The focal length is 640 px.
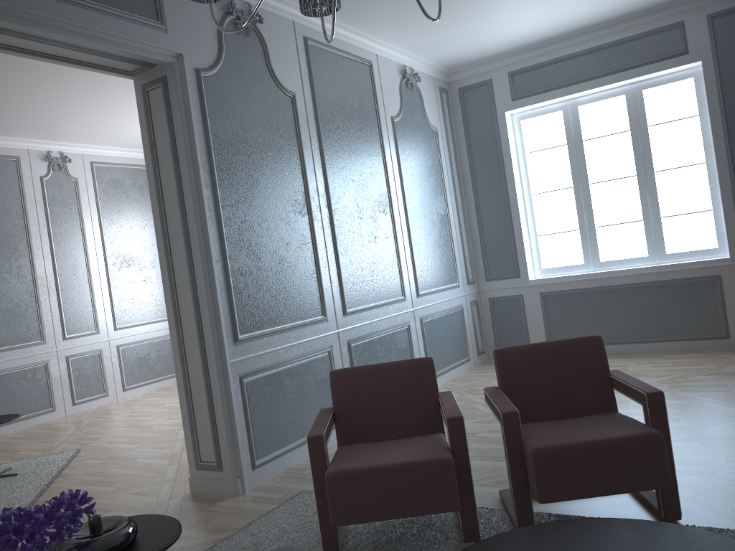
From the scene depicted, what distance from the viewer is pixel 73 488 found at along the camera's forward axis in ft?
12.2

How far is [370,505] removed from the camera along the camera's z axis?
7.10 feet

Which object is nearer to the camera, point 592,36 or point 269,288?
point 269,288

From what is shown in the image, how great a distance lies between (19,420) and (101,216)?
2228mm

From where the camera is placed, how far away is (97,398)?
657 centimetres

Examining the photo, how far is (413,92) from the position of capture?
212 inches

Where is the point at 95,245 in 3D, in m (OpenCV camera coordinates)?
(-2.90, -0.21, 6.78)

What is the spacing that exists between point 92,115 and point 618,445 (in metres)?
5.28

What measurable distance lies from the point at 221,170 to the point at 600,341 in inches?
80.5

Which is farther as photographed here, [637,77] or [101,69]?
[637,77]

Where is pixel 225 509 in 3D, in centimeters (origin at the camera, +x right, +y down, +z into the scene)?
(-67, 116, 301)

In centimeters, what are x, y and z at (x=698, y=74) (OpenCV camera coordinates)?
(265, -152, 510)

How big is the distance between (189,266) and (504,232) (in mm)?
3450

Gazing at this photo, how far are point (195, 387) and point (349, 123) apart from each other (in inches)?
85.1

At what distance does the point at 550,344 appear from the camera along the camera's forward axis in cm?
263

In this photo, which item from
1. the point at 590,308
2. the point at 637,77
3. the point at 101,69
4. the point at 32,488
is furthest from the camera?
the point at 590,308

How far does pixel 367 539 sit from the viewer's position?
2.42 metres

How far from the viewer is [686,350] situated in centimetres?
514

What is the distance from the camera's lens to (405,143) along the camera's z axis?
5156 millimetres

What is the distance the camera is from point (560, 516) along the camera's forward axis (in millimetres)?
2380

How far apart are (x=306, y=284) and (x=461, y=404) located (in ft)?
4.75

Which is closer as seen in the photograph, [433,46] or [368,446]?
[368,446]

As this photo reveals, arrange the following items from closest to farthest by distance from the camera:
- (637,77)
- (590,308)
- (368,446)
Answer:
(368,446), (637,77), (590,308)
